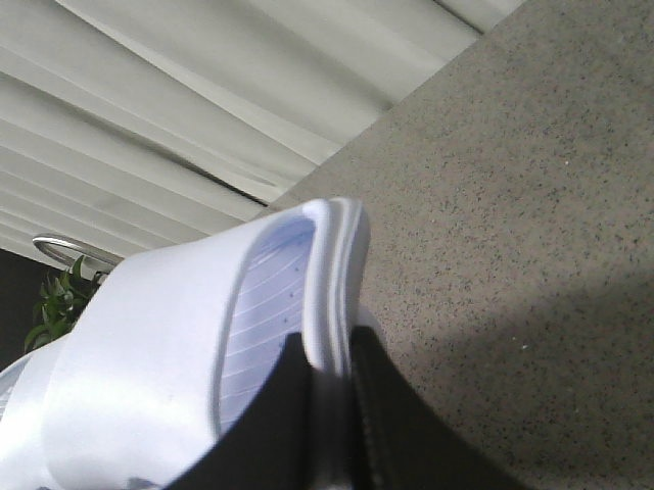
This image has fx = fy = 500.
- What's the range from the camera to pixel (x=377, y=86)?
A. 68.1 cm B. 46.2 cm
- A.
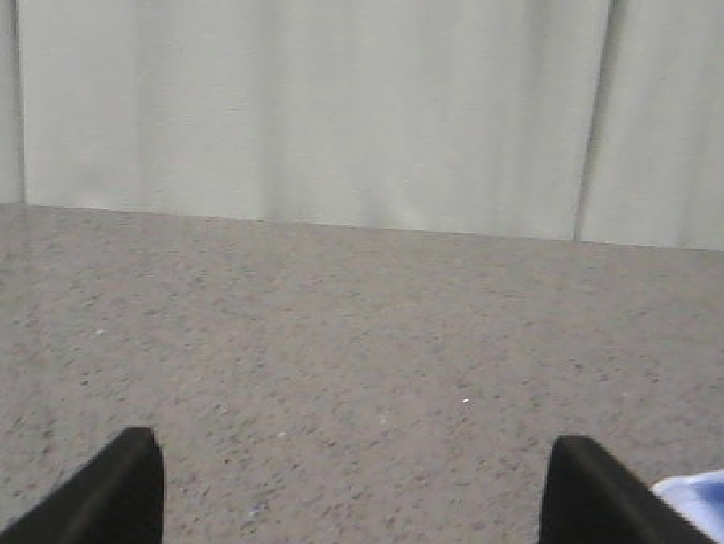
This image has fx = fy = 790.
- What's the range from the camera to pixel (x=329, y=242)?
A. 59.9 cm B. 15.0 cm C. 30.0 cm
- A.
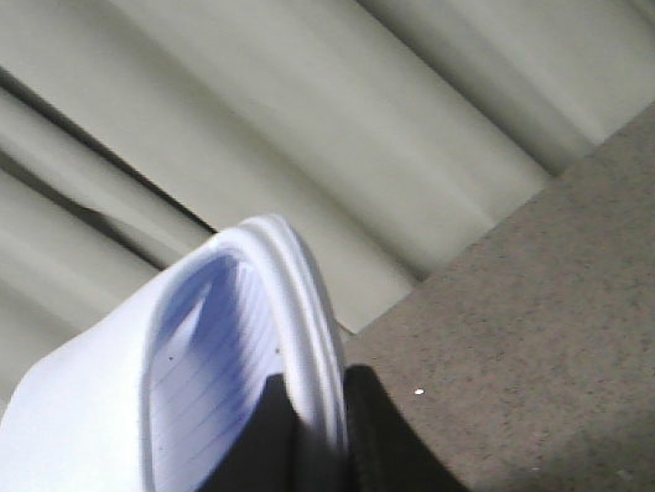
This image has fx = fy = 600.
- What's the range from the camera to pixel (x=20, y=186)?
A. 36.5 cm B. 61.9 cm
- B.
